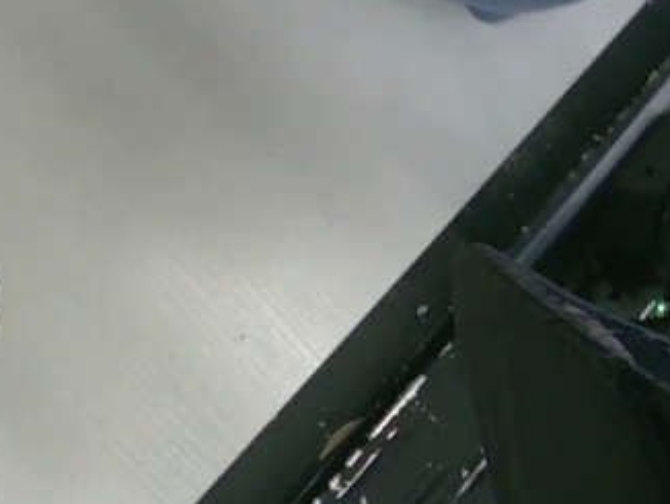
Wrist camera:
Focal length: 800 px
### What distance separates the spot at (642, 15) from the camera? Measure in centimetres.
56.6 cm.

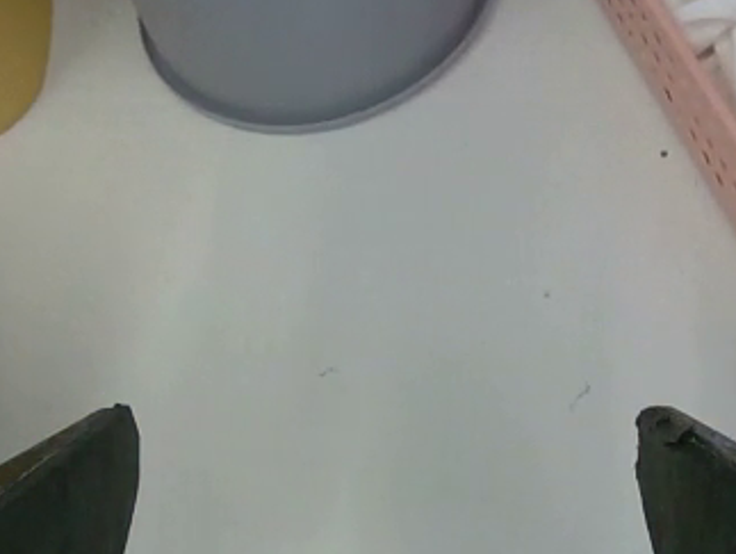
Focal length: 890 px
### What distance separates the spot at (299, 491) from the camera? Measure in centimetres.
46.2 cm.

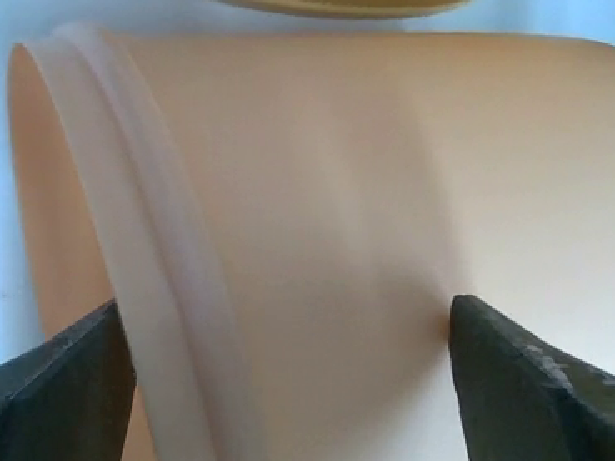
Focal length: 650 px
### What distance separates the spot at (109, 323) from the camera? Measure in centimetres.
12.5 cm.

